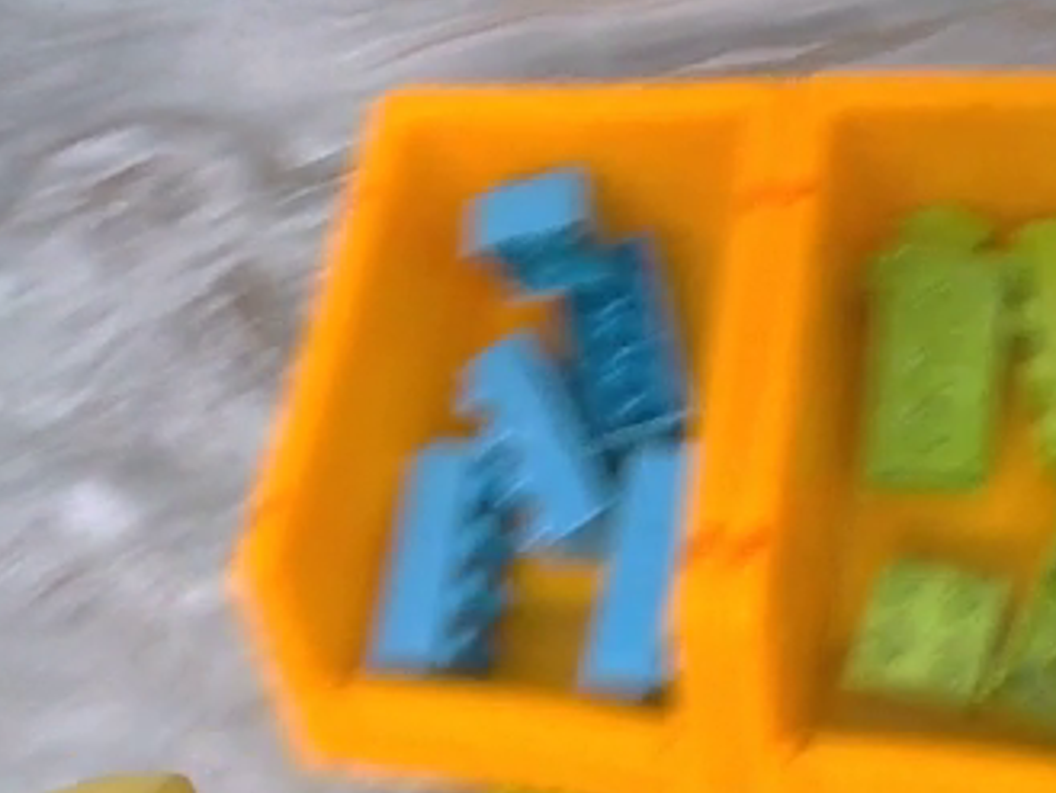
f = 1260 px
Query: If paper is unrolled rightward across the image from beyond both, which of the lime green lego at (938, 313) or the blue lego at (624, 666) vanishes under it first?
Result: the blue lego
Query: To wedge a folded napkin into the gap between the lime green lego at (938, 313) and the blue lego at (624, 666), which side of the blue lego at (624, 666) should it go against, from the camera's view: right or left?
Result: right
